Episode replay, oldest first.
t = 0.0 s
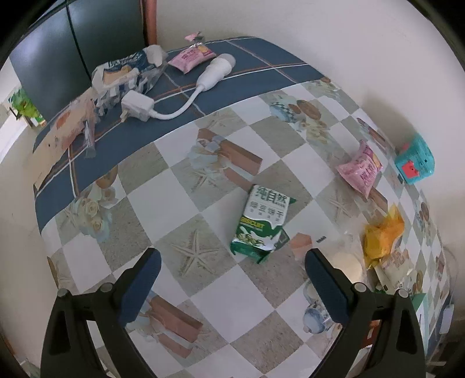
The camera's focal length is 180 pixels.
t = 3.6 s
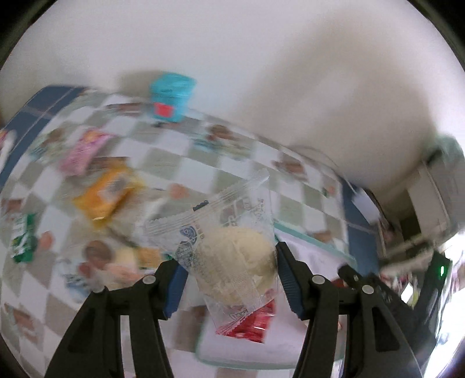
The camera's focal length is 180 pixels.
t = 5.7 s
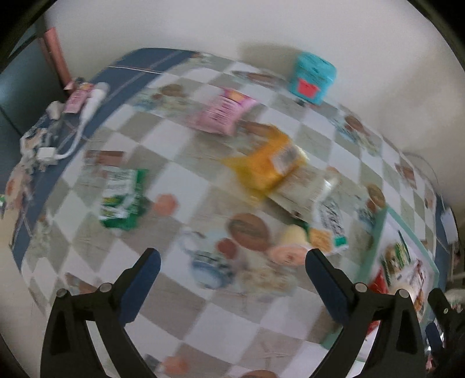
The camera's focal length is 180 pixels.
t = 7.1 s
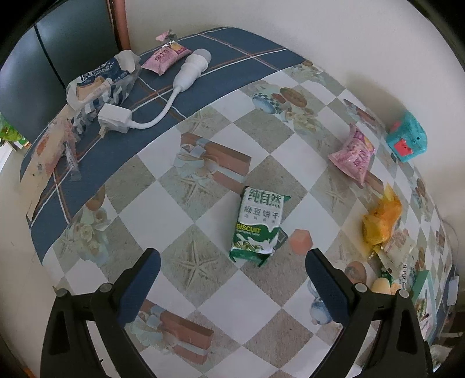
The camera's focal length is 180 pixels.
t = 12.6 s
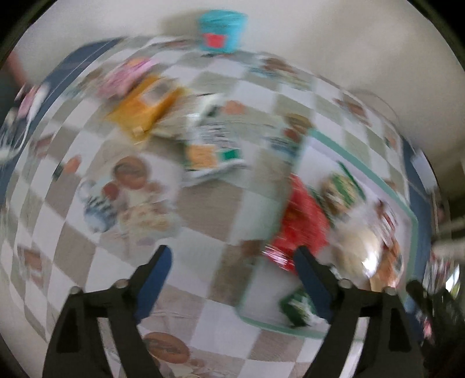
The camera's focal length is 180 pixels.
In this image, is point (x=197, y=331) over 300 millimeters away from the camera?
no

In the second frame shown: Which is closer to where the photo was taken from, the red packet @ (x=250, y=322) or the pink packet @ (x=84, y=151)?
The red packet, by the look of it.

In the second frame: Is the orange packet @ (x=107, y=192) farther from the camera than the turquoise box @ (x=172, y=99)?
no

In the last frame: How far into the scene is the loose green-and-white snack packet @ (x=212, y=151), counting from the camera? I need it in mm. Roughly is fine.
It's 173 millimeters away.

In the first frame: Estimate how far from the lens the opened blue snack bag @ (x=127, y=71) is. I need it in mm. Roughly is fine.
Around 222 millimeters.

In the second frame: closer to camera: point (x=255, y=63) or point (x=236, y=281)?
I'd say point (x=236, y=281).

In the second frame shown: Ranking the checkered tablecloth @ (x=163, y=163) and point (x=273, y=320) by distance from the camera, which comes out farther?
The checkered tablecloth @ (x=163, y=163) is deeper.

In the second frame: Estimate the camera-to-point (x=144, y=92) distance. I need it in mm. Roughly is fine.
352 millimeters or so.

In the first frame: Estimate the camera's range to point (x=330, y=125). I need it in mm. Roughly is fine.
I'd estimate 267 millimeters.

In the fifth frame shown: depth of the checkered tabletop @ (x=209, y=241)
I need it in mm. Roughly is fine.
175 millimeters, roughly.

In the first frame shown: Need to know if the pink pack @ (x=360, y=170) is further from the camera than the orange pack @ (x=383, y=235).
yes

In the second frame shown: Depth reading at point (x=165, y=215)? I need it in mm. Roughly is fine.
The camera is 254 millimeters from point (x=165, y=215).

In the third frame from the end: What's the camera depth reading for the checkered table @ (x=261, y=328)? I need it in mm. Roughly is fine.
It's about 163 millimeters away.

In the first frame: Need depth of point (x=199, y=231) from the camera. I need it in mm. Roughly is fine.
Point (x=199, y=231) sits about 181 millimeters away.

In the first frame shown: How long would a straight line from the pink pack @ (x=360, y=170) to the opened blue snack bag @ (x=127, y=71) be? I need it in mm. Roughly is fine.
That's roughly 419 millimeters.

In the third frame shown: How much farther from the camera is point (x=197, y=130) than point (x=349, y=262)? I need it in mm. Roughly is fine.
It's 56 millimeters farther away.

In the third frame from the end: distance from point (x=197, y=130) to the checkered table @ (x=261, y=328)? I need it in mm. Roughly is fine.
roughly 282 millimeters

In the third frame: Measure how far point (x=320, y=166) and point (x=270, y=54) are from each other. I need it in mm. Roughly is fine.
Roughly 300 millimeters in a straight line.

